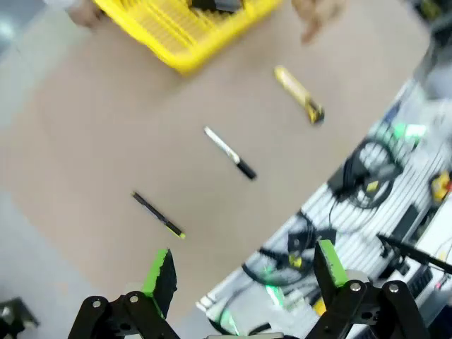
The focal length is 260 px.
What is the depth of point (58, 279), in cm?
131.8
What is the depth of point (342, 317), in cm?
7.4
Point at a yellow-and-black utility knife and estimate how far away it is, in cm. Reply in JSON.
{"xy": [300, 94], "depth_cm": 49.8}
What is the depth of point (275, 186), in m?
0.513
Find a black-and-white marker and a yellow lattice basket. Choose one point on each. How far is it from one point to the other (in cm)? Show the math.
Black-and-white marker: pixel (231, 152), depth ≈ 48.7 cm
Yellow lattice basket: pixel (170, 36), depth ≈ 45.4 cm
Gap in the image plane ≈ 26.4 cm
Depth gap = 48.7 - 45.4 = 3.3 cm
Total distance = √(gap in the image plane² + depth gap²) = √(26.4² + 3.3²) = 26.6 cm
